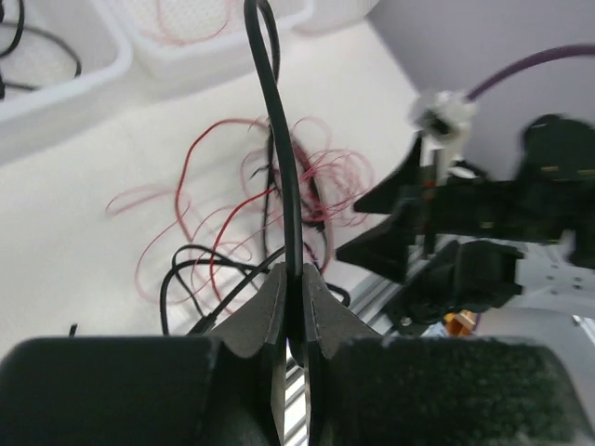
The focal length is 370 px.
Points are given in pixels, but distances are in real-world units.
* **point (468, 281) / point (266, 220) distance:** 276 mm.
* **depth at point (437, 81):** 727 mm.
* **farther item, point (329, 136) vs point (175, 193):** Point (329, 136).
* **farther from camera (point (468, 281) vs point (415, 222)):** Point (468, 281).
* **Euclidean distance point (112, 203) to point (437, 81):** 638 mm.
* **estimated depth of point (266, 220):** 505 mm.
